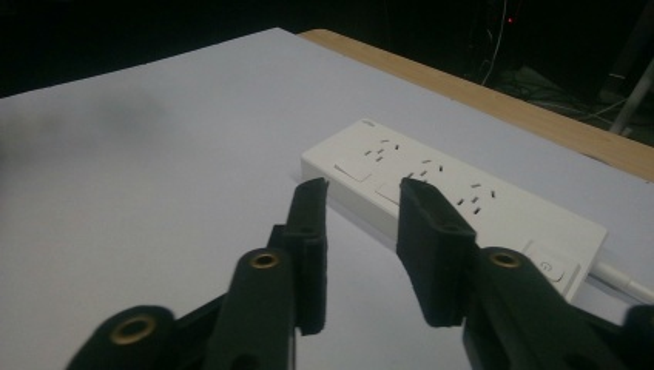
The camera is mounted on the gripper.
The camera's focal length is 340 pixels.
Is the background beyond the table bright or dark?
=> Mostly dark
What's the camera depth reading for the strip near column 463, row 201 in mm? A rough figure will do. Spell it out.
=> two hundred forty-two millimetres
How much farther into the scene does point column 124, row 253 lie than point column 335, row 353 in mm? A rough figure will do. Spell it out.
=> fifty-six millimetres
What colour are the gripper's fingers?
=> The gripper's fingers are black.
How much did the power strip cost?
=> Can't tell from the photo
